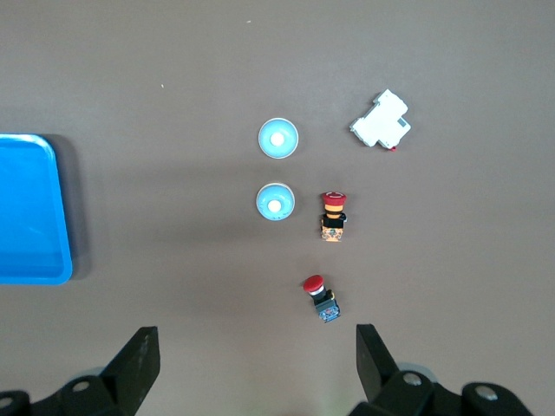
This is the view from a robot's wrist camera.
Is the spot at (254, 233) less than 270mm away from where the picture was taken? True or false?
false
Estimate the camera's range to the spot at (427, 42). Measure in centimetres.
Maybe 49.5cm.
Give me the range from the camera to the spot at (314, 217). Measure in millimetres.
571mm, roughly.
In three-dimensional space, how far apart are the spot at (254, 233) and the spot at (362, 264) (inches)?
Roughly 7.8in in a straight line.
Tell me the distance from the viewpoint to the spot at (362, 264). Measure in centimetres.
Roughly 58.7cm from the viewpoint.
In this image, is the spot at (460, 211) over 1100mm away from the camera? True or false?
false
